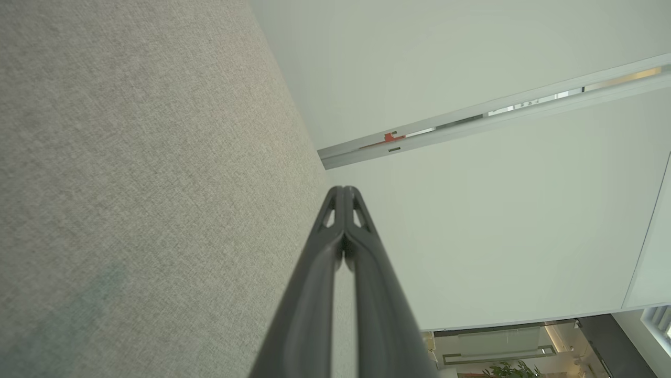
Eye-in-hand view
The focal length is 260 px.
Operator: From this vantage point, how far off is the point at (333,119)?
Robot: Looks like 29.2 in.
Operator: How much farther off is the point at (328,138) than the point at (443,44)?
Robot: Around 6.6 in, I think.
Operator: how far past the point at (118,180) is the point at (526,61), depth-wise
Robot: The point at (526,61) sits 17.9 in further back.
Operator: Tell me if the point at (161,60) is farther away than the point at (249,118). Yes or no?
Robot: No.
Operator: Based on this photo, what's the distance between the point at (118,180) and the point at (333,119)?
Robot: The distance is about 25.1 in.
